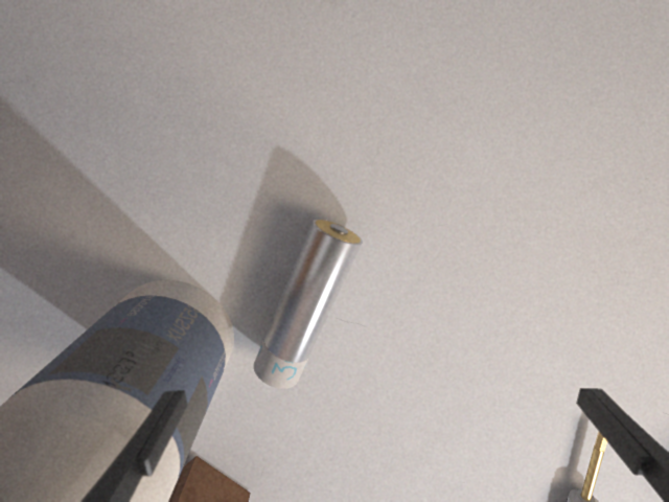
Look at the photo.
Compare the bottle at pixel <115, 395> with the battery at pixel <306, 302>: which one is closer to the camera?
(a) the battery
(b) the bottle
b
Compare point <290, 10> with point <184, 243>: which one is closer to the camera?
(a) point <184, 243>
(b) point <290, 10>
b
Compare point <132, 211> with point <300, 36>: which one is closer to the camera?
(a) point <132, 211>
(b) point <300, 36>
b
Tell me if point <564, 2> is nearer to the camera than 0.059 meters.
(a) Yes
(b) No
b
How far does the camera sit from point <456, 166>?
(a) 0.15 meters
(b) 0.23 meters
a
